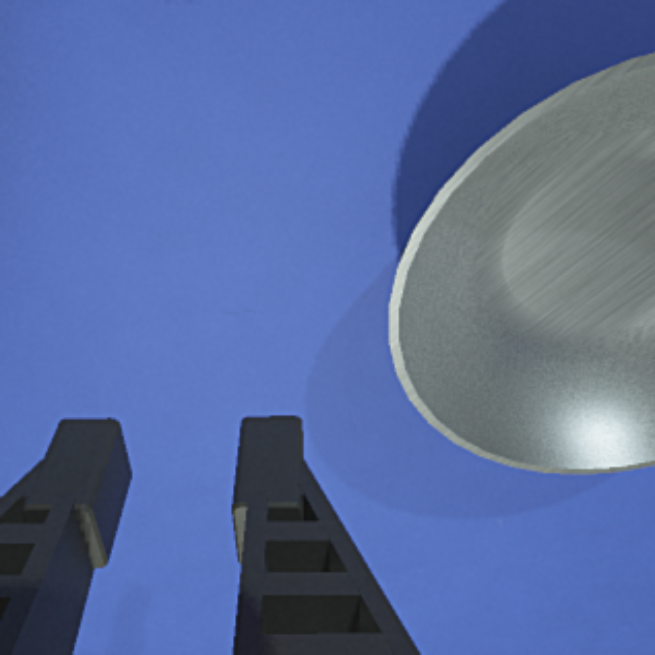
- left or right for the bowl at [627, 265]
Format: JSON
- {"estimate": "right"}
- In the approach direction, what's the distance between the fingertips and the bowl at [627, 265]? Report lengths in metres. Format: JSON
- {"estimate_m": 0.111}
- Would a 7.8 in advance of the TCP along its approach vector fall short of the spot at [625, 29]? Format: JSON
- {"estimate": false}
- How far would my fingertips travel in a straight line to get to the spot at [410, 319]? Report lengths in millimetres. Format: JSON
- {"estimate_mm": 107}
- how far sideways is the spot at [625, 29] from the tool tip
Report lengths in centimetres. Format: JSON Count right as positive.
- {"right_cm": 11.3}
